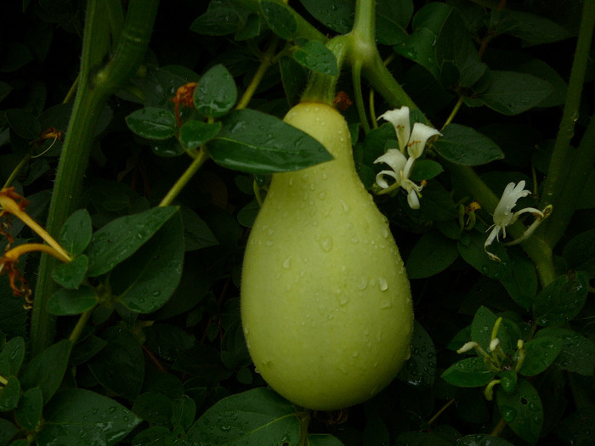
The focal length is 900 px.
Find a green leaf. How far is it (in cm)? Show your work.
Pixel: (263, 144)
Edges: (211, 141), (330, 154)
Size in pixels = sqrt((330 - 211)^2 + (154 - 141)^2) = 120 px
Actual size: about 5.6 cm
Distance from the camera = focal length * actual size / size in pixels = 900 * 5.6 / 120 = 42.0 cm
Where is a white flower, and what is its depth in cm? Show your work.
Pixel: (399, 155)
Edges: (407, 107), (409, 205)
Size in pixels = sqrt((409 - 407)^2 + (205 - 107)^2) = 98 px
Actual size: about 5.0 cm
Distance from the camera = focal length * actual size / size in pixels = 900 * 5.0 / 98 = 45.9 cm
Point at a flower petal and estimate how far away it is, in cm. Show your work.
Pixel: (399, 124)
Edges: (395, 109), (404, 152)
Size in pixels = sqrt((404 - 395)^2 + (152 - 109)^2) = 44 px
Actual size: about 2.3 cm
Distance from the camera = focal length * actual size / size in pixels = 900 * 2.3 / 44 = 47.0 cm
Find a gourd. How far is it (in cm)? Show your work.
Pixel: (325, 280)
Edges: (314, 104), (332, 408)
Size in pixels = sqrt((332 - 314)^2 + (408 - 104)^2) = 305 px
Actual size: about 15.3 cm
Distance from the camera = focal length * actual size / size in pixels = 900 * 15.3 / 305 = 45.1 cm
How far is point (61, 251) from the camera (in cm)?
44.7
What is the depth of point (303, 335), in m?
0.445
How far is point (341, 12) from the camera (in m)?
0.518
